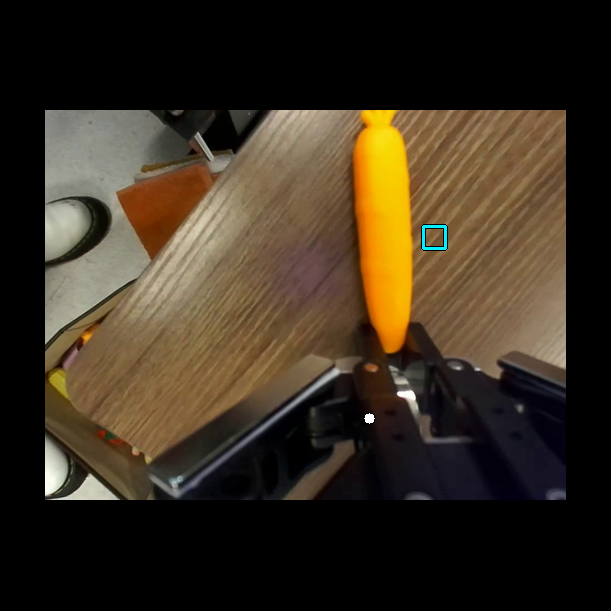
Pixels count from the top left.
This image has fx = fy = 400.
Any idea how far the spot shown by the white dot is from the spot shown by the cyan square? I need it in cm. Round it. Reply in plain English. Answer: My estimate is 10 cm.
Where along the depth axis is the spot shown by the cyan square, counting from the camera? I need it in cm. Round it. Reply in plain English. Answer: Maybe 17 cm.
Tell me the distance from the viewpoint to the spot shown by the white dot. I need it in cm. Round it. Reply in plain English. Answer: Around 9 cm.
